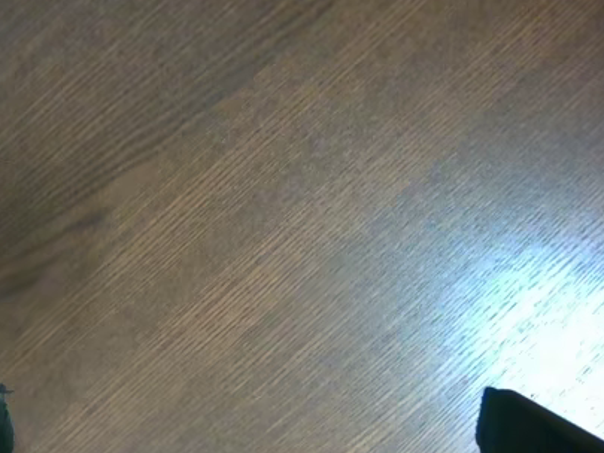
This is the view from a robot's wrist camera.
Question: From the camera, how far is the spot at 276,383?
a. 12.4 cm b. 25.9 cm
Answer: b

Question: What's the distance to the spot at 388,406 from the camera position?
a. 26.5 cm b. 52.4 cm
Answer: a

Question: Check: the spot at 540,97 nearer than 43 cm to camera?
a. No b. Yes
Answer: b

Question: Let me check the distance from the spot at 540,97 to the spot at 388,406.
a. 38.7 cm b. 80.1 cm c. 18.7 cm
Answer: c

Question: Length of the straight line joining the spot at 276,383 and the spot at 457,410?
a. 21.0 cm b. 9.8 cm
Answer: b

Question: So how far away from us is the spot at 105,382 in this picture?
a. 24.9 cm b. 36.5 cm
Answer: a

